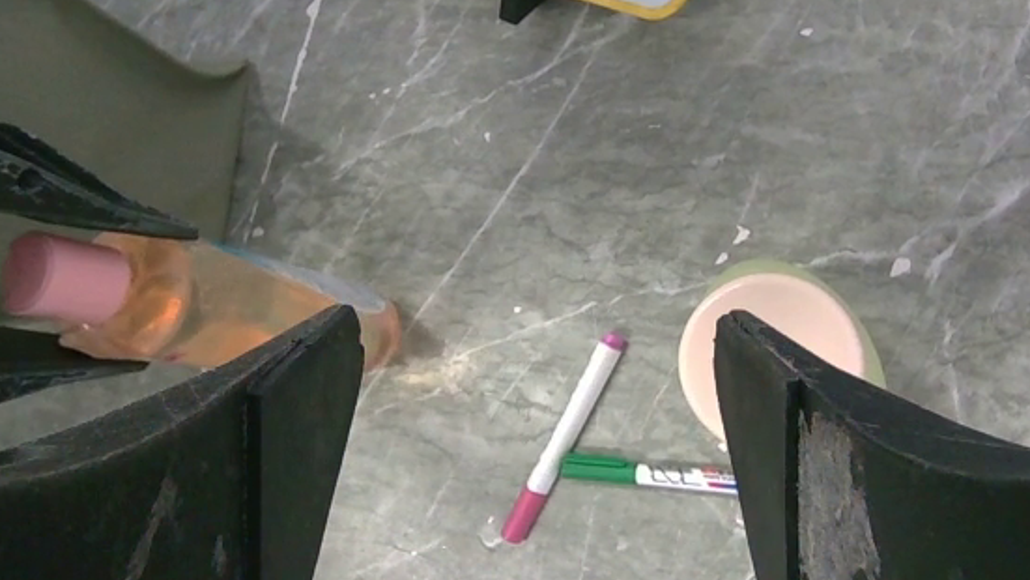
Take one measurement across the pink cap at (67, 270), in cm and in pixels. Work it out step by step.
Actual size ~ 2.9 cm
Edges: (61, 319), (72, 240)
Size in pixels = sqrt((72 - 61)**2 + (319 - 240)**2) = 80 px
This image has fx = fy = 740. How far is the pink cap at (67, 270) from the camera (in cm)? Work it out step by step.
Distance = focal length * actual size / size in pixels = 740 * 2.9 / 80 = 26.8 cm
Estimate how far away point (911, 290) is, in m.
0.350
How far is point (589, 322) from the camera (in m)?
0.404
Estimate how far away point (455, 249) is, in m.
0.441
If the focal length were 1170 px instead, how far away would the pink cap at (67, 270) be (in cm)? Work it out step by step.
Distance = focal length * actual size / size in pixels = 1170 * 2.9 / 80 = 42.4 cm
